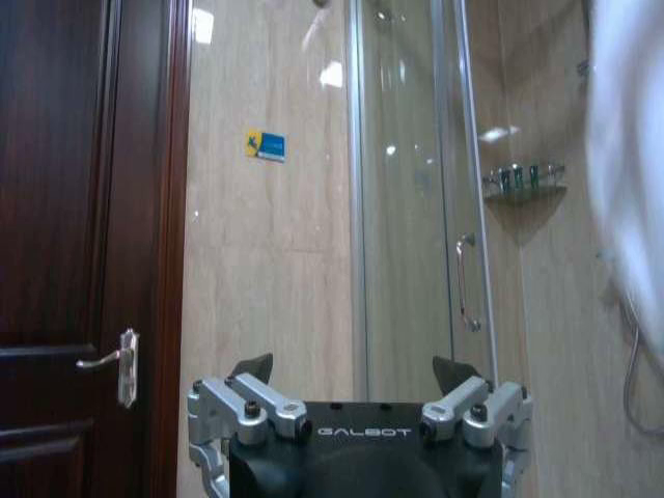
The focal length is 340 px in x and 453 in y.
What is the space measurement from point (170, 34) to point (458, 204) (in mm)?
816

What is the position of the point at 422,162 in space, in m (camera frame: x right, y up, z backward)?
(0.222, 0.166, -0.854)

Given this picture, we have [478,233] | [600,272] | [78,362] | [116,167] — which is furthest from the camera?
[600,272]

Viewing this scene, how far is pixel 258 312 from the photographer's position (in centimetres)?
91.9

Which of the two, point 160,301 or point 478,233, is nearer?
point 478,233

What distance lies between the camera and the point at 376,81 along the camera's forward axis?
113.6cm

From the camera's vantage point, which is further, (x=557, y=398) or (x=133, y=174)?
(x=557, y=398)

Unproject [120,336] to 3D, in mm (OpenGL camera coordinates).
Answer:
(-542, -166, -849)

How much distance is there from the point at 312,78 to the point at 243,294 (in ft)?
1.850

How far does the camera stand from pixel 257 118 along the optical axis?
99.3 centimetres

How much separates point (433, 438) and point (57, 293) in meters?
0.985

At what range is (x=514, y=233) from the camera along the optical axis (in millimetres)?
1429

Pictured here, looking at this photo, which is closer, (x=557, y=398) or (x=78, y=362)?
(x=78, y=362)

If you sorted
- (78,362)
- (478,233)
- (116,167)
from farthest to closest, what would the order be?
(116,167) > (78,362) > (478,233)

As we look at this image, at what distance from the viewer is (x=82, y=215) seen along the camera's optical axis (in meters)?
0.849

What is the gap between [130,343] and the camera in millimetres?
849

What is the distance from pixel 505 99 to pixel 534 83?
0.127m

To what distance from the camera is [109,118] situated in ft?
2.959

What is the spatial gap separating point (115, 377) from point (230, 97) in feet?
2.077

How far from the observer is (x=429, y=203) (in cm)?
81.5

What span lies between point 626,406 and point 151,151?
1561 mm

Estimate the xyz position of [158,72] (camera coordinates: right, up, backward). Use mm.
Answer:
(-503, 378, -957)

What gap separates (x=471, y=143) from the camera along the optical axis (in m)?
0.731
